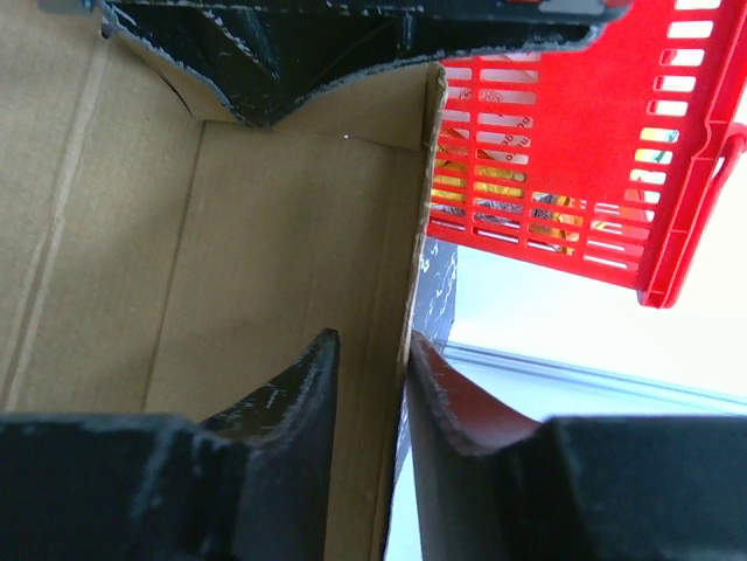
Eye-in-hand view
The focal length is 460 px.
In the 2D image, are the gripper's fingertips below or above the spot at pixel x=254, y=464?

The gripper's fingertips appear above the spot at pixel x=254, y=464 in the 2D image.

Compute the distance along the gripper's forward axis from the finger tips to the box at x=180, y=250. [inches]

Still 1.4 inches.

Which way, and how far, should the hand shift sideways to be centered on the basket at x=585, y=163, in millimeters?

From here, 161 millimeters right.

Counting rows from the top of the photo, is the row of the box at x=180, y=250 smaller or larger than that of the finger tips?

The row number is smaller for the box at x=180, y=250.

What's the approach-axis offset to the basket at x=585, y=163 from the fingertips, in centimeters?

21.3 centimeters along the approach axis.

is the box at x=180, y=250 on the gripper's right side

No

